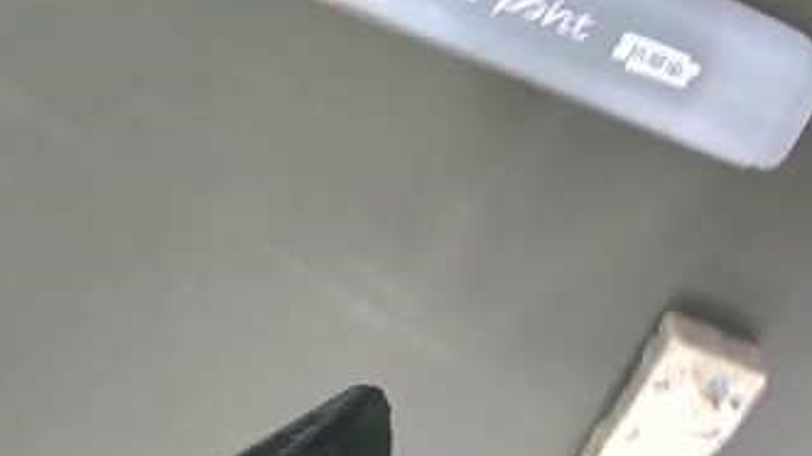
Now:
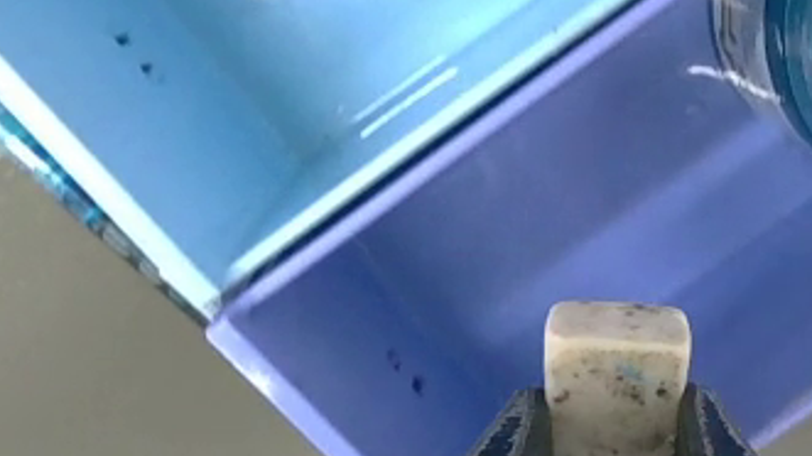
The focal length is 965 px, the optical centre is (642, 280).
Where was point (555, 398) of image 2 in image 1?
on the gripper
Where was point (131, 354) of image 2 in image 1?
out of view
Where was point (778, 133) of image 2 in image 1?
out of view
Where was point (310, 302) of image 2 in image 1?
out of view
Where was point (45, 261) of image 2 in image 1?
out of view
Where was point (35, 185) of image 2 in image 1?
out of view
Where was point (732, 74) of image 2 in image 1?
out of view
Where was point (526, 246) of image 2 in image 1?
out of view
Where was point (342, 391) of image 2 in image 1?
out of view
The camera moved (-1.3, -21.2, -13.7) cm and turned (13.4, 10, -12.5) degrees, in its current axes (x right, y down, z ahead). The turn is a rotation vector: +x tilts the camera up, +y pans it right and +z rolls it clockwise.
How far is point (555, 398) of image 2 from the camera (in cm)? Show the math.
In image 1: it moves with the camera, so can't triangulate
Depth by eye: about 13.7 cm
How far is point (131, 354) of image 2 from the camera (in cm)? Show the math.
In image 1: out of view, so can't triangulate
Depth by eye: about 21.7 cm
